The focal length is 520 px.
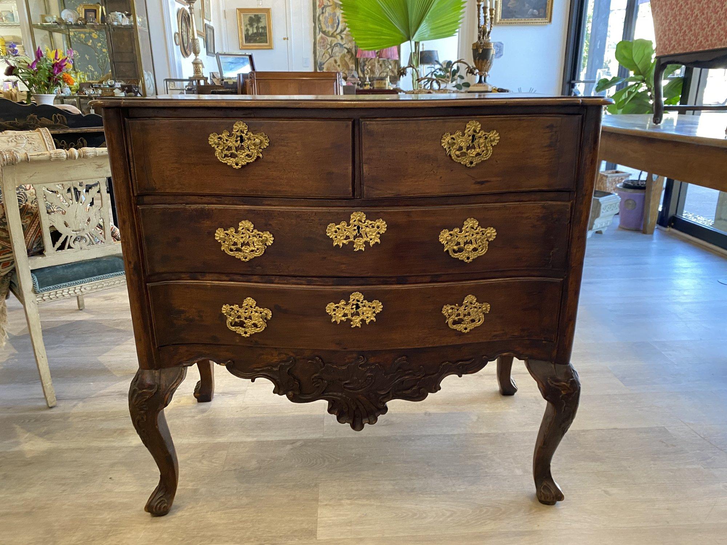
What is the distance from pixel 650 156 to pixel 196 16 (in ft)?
25.4

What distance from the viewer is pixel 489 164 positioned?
1034mm

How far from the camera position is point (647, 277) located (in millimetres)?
2924

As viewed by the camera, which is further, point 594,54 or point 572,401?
point 594,54

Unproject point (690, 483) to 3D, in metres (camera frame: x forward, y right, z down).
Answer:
(1.41, 0.88, 0.57)

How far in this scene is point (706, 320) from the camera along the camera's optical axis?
238cm

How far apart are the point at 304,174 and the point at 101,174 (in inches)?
41.7

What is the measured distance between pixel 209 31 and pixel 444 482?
28.7 feet

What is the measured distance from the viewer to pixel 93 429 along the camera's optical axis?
167 centimetres

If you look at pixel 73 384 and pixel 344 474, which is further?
pixel 73 384

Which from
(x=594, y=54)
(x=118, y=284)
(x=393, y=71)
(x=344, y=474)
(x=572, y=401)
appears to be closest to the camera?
(x=572, y=401)

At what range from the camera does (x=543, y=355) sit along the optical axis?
1214 mm

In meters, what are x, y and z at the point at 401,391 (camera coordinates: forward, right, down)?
(1.23, 0.09, 0.28)

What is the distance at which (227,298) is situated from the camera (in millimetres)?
1133

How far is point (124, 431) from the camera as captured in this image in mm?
1665

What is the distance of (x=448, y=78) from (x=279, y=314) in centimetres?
392

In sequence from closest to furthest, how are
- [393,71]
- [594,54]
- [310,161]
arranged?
1. [310,161]
2. [594,54]
3. [393,71]

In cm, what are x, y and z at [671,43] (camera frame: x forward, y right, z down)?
(176, 105, -78)

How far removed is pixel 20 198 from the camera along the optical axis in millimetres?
1885

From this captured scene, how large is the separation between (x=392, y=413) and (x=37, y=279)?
1254 mm

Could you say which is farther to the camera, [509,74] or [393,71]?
[393,71]

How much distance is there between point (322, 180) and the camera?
3.34 ft

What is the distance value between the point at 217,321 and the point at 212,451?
609mm
